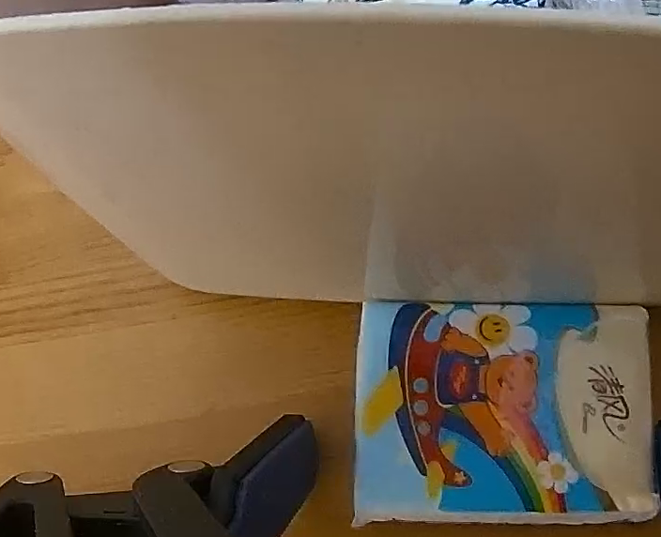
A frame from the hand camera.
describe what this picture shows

A wrist camera view of a wooden surface with a colorful cartoon bear tissue pack, a large pale smooth-sided object above it, and a black gripper at the lower left.

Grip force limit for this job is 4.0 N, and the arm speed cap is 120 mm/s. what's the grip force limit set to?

4.0 N

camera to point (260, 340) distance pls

17.5 cm.

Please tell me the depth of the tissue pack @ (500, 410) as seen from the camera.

14.7 cm.

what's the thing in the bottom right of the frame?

a tissue pack

